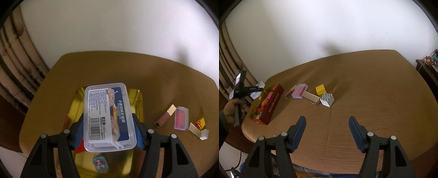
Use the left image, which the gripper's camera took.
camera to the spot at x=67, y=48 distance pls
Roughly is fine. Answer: 0.41 m, roughly.
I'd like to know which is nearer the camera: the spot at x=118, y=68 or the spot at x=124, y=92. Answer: Looks like the spot at x=124, y=92.
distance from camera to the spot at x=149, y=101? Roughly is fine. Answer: 0.25 m.
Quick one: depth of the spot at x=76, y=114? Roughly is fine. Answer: The camera is 0.24 m from the spot at x=76, y=114.
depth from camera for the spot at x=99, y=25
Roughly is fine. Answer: Close to 0.29 m.
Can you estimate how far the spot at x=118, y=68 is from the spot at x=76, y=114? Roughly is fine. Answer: 0.24 m
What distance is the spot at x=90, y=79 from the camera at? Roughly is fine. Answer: Somewhere near 0.33 m.
